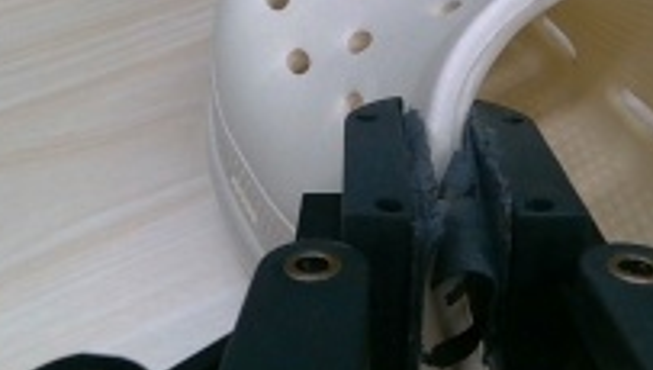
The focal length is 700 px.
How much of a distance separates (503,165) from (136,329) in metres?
0.147

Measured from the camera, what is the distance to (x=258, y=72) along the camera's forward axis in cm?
15.9

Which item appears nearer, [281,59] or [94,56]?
[281,59]

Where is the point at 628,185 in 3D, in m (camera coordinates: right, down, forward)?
(0.077, 0.000, 0.174)

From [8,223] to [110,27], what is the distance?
8.8 centimetres

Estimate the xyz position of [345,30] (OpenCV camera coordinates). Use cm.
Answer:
(0.5, -3.5, 15.6)

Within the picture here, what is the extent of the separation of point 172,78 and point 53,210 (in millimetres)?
61

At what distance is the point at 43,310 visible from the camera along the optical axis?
0.212 meters

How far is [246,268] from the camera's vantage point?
0.683 feet

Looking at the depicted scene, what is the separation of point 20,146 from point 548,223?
21.6 cm

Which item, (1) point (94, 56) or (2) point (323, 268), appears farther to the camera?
(1) point (94, 56)

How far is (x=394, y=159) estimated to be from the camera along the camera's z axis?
0.291ft

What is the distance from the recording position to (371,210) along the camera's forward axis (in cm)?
7.8

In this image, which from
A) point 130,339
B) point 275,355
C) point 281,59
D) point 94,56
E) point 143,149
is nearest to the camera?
point 275,355

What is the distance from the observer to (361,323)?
0.064 meters

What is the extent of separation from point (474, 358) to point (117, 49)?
0.719 feet

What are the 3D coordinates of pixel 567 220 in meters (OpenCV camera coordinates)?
(0.027, 0.004, 0.076)

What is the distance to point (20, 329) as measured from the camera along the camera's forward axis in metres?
0.210

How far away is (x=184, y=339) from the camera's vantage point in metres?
0.201

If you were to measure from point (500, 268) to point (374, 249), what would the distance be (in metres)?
0.015

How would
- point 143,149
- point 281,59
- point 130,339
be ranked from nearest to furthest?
point 281,59 < point 130,339 < point 143,149

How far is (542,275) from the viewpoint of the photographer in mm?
77
